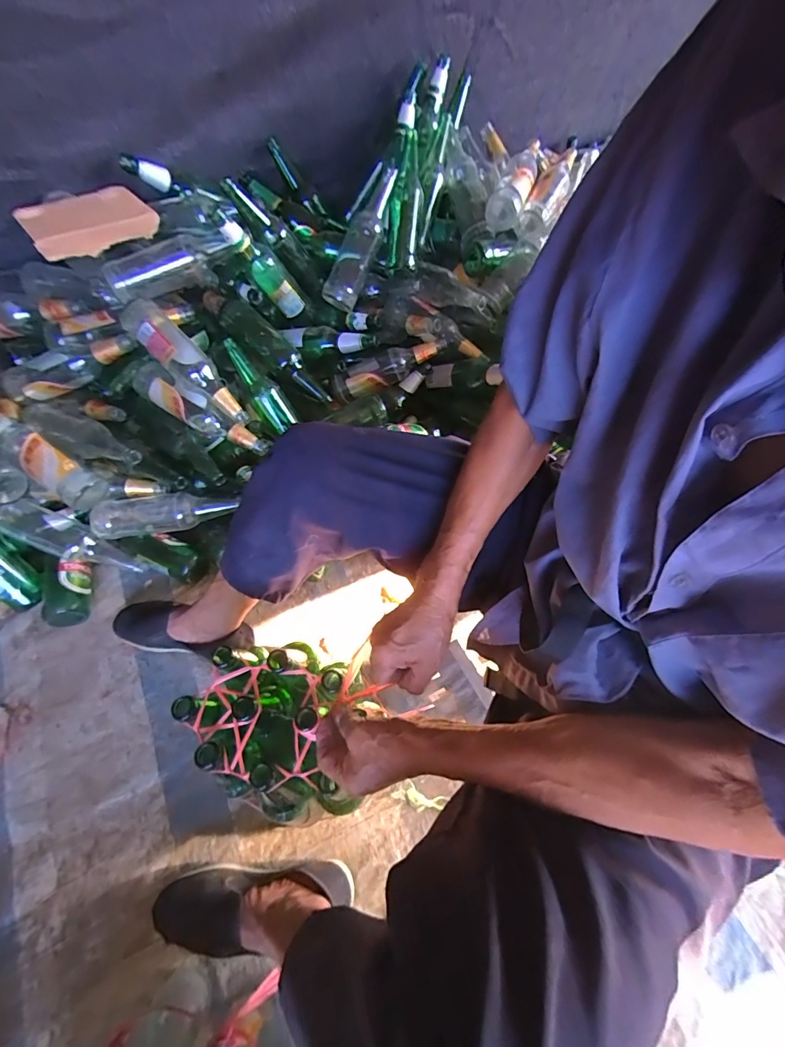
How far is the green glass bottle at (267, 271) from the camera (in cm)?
77.4
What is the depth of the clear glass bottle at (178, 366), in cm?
75.6
